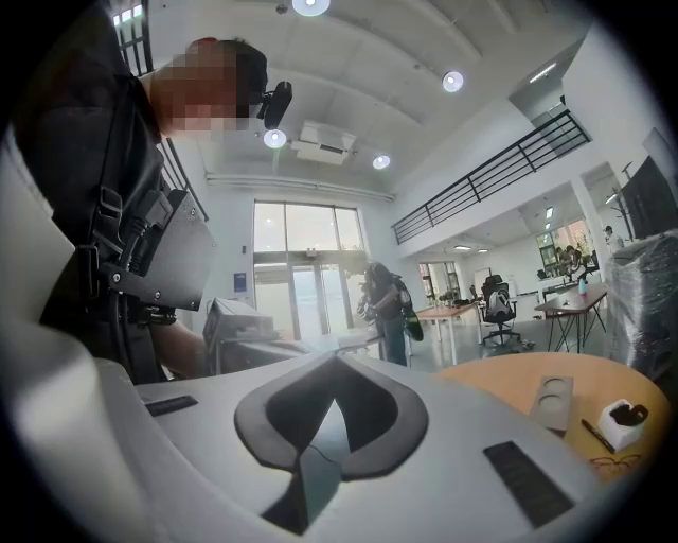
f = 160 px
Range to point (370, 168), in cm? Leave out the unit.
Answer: 636.2
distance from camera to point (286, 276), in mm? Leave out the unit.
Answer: 5506
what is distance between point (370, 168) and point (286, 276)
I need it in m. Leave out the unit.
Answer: 5.838
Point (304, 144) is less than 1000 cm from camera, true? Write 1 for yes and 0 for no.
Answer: 1
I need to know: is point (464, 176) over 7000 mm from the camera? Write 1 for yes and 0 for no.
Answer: 0
